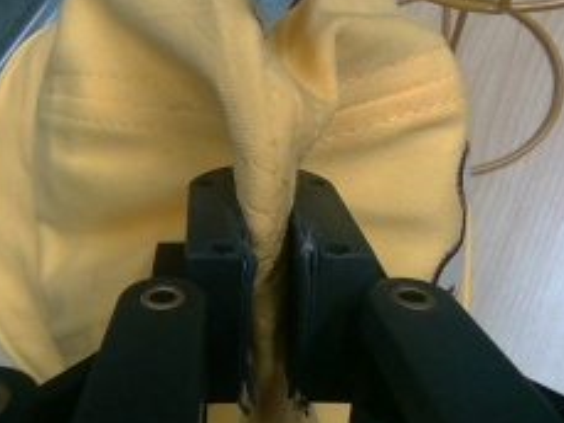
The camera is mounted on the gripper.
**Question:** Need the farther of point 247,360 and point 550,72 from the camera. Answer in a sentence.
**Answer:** Point 550,72 is deeper.

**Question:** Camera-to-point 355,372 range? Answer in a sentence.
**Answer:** The camera is 0.083 metres from point 355,372.

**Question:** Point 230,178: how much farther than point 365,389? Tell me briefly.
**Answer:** 0.032 metres farther.

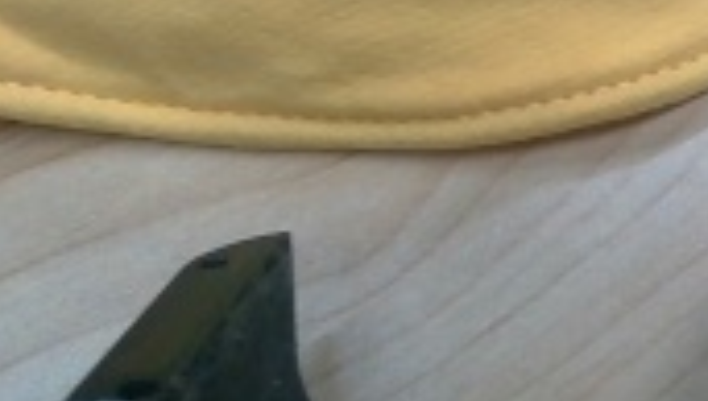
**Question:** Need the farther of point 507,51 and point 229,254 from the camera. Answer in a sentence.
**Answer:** Point 507,51 is deeper.

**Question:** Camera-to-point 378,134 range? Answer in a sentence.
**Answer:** The camera is 0.118 metres from point 378,134.

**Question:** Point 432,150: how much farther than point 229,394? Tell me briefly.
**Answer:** 0.047 metres farther.

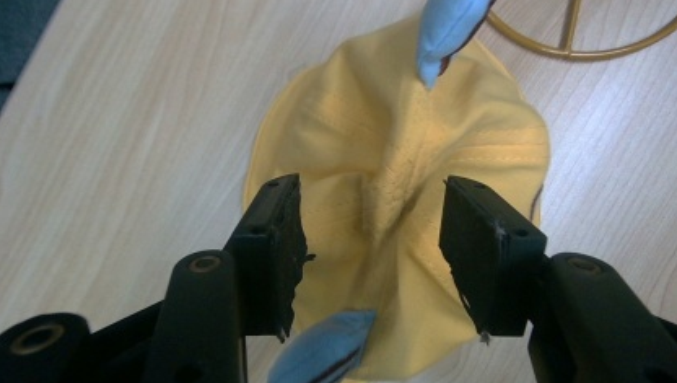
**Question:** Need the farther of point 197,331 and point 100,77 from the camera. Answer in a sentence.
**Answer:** Point 100,77 is deeper.

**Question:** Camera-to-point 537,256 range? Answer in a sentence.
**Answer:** The camera is 0.071 metres from point 537,256.

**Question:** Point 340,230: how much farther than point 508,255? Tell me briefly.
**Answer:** 0.079 metres farther.

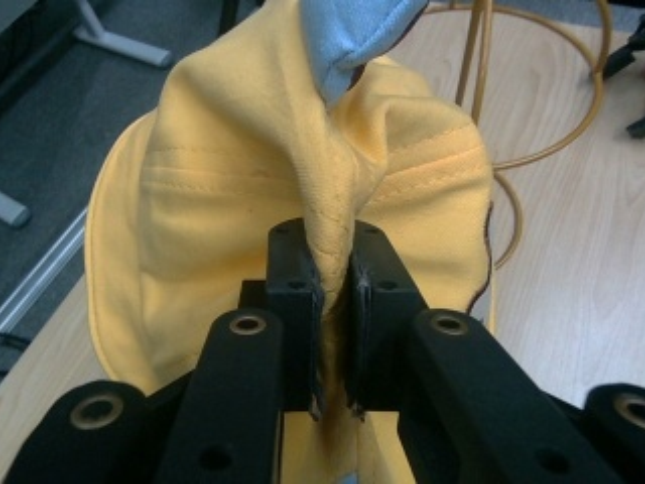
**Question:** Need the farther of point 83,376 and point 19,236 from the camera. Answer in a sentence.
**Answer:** Point 19,236 is deeper.

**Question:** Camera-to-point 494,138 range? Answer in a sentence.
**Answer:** The camera is 0.499 metres from point 494,138.

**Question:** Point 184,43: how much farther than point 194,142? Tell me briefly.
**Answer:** 1.427 metres farther.

